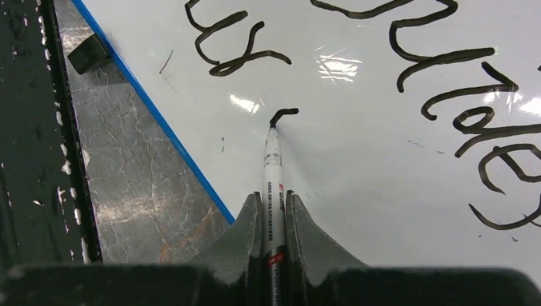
Q: Measure the straight-line distance from the slim white marker at 271,168 to point 213,41.
(A) 8.0 centimetres (B) 12.4 centimetres
A: A
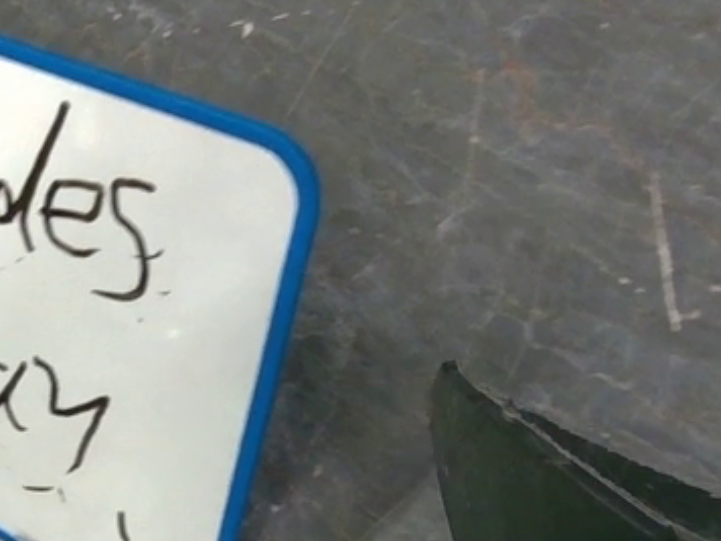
Q: Measure the straight-line distance from point 108,402 to the board at 207,331.
(A) 1.4 centimetres (B) 5.5 centimetres (C) 0.7 centimetres (D) 2.8 centimetres
A: B
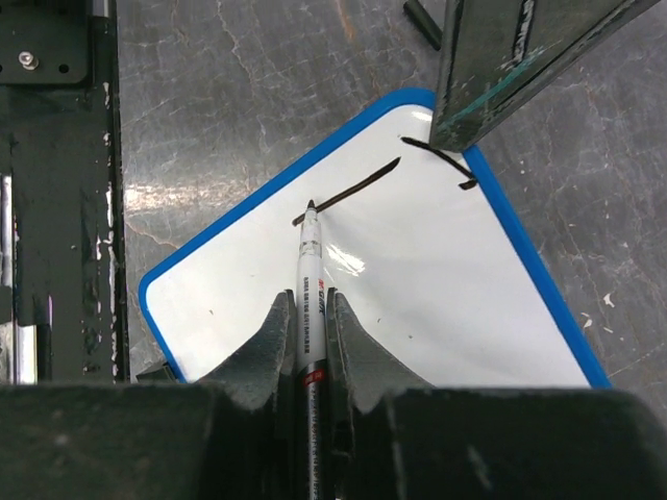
Q: Measure the straight-line distance from the whiteboard at 422,302 to point 159,419.
(A) 23.4 centimetres (B) 16.2 centimetres (C) 33.7 centimetres (D) 11.2 centimetres
A: B
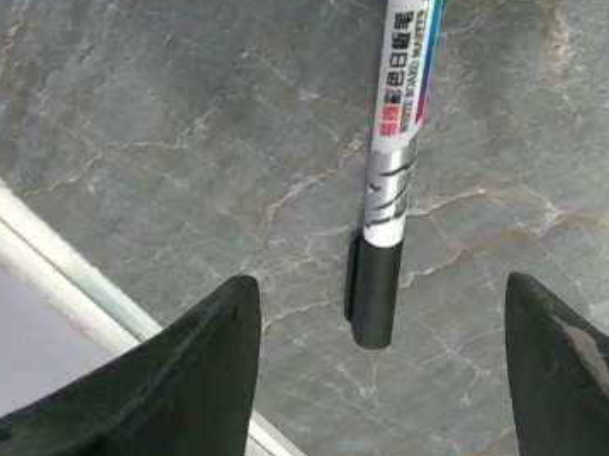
Q: Measure the straight-line distance from point 212,311 to the capped white marker at 407,77.
(A) 18.6 centimetres (B) 10.7 centimetres (C) 6.1 centimetres
A: C
